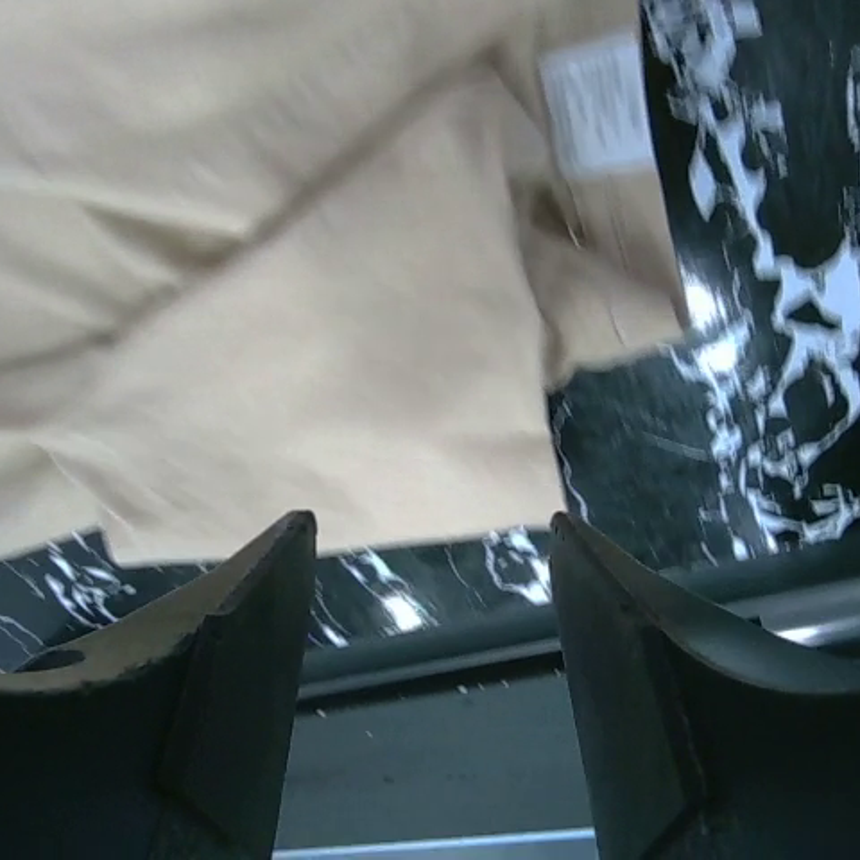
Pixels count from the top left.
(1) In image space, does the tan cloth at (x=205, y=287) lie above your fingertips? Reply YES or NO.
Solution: YES.
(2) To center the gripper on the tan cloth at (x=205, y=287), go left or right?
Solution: To bring the tool in line with the tan cloth at (x=205, y=287), nudge it left.
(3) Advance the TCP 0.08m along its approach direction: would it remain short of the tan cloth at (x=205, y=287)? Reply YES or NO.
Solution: YES
